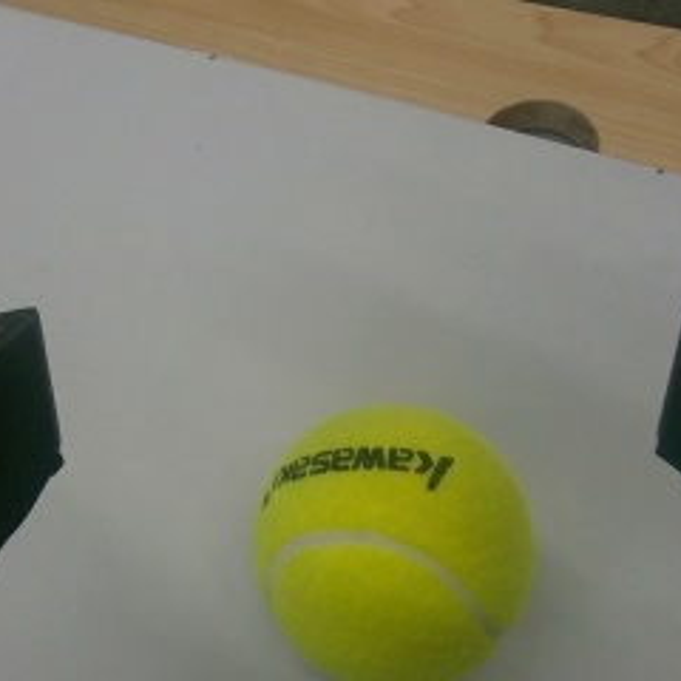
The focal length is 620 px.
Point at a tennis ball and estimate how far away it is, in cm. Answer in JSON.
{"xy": [395, 540], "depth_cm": 12.4}
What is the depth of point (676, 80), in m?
0.268
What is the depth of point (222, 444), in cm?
20.7
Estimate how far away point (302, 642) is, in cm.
13.4
